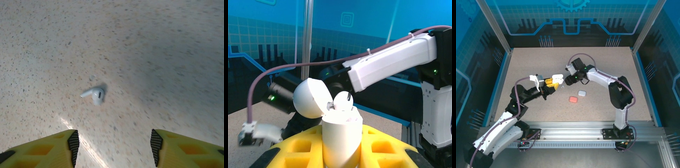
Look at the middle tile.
Q: what is distance between the white charging case at column 341, row 134 and the spot at column 279, row 82
Measure in meters. Reply in plain English.
A: Straight-line distance, the white charging case at column 341, row 134 to the spot at column 279, row 82: 0.213 m.
Q: Where along the depth axis is the white charging case at column 341, row 134, counting from the camera, in meters? Answer in a sentence.
A: The camera sees the white charging case at column 341, row 134 at a depth of 0.062 m.
Q: How far does the spot at column 421, row 82 lie from the point of view of this shot, in meters? Answer in a sentence.
A: As far as I can tell, the spot at column 421, row 82 is 0.350 m from the camera.
Q: Give me the depth of the spot at column 290, row 33. Measure in meters. Answer in a sentence.
A: The spot at column 290, row 33 sits 0.780 m from the camera.
Q: distance camera the spot at column 337, row 135
Measure in meters. Answer in a sentence.
A: From the lens, the spot at column 337, row 135 is about 0.062 m away.
Q: By how much does the camera's distance to the spot at column 408, row 98 exceed its distance to the spot at column 279, row 82, in meters? Answer in a sentence.
A: The distance from the camera to the spot at column 408, row 98 minus the distance to the spot at column 279, row 82 comes out to 0.479 m.
